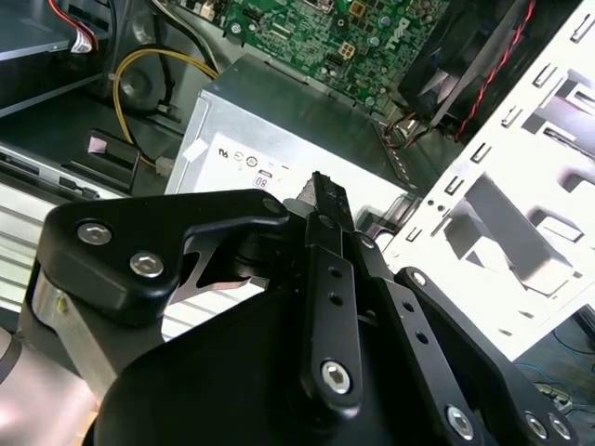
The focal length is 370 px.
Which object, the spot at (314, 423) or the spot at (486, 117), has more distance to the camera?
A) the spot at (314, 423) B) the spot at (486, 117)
B
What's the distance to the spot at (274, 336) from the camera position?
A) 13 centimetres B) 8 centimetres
B
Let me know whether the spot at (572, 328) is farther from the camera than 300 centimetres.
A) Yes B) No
B
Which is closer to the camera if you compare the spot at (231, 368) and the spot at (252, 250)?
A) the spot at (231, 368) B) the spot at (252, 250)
A
